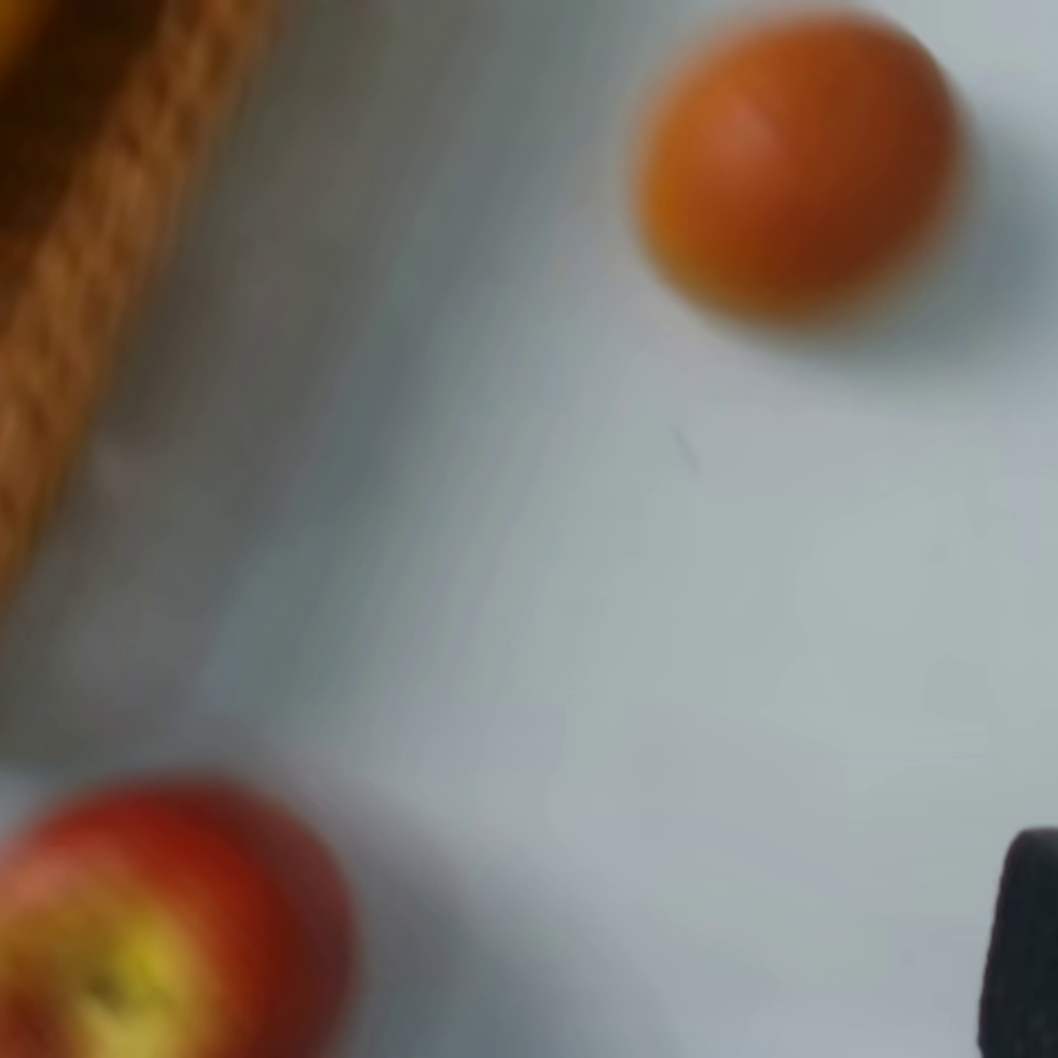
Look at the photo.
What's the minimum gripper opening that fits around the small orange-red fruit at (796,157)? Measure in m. Approximately 0.067 m.
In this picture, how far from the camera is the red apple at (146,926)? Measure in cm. Approximately 24.9 cm.
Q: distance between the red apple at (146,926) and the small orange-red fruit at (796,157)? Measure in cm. Approximately 19.3 cm.
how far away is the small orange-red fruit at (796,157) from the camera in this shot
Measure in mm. Approximately 266 mm.
